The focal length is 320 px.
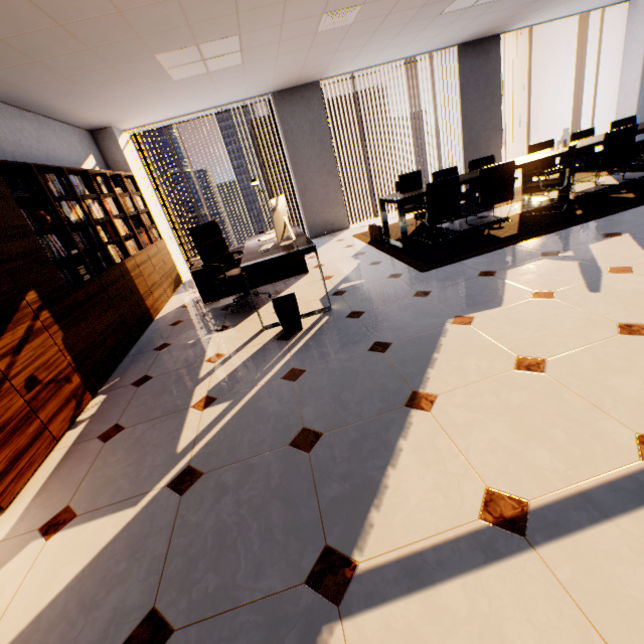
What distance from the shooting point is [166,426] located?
2.44 meters

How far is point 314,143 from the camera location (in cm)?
693

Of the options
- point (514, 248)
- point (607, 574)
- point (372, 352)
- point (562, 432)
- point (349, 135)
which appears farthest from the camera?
point (349, 135)

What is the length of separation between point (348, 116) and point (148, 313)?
209 feet

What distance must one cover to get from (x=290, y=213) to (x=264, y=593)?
64.2 m

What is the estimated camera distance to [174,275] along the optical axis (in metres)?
6.51

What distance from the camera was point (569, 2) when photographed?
594 cm

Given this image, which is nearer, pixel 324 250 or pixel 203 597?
pixel 203 597

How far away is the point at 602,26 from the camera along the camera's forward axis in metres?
7.48

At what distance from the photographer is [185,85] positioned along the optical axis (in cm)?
478

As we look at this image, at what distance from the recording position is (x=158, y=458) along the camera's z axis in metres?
2.14

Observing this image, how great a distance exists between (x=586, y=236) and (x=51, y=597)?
5.31 metres

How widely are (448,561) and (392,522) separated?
250 mm

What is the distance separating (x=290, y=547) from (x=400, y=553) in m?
0.48

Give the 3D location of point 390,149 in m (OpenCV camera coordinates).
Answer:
(12.90, -32.29, 60.25)

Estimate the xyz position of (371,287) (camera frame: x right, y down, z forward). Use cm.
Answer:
(61, -43, 395)

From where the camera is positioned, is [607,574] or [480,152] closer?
[607,574]

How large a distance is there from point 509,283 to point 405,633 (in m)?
2.95

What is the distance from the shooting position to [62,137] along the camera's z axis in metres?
4.82

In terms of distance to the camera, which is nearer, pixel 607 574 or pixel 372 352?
pixel 607 574

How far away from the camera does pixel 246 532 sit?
152 centimetres

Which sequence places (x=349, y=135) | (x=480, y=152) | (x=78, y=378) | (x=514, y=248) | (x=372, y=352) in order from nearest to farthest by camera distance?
(x=372, y=352) < (x=78, y=378) < (x=514, y=248) < (x=480, y=152) < (x=349, y=135)

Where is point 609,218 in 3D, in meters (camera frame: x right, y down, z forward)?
(3.60, -1.29, 4.03)
